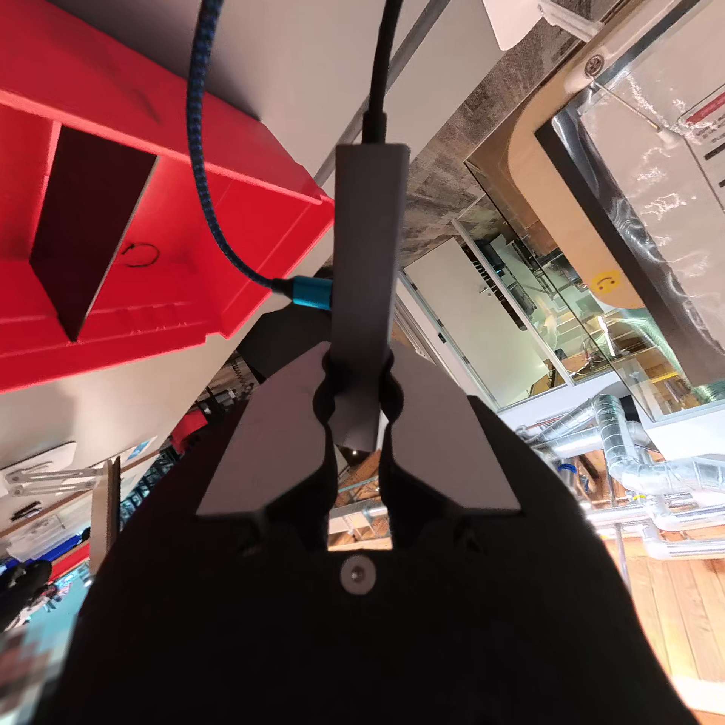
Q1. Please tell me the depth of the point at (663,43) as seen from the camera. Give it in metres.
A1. 0.213 m

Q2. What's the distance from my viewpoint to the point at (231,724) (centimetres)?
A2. 3.7 cm

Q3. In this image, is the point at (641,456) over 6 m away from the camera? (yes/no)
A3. no

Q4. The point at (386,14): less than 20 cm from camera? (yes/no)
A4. yes

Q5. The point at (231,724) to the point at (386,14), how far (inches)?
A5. 6.6 in

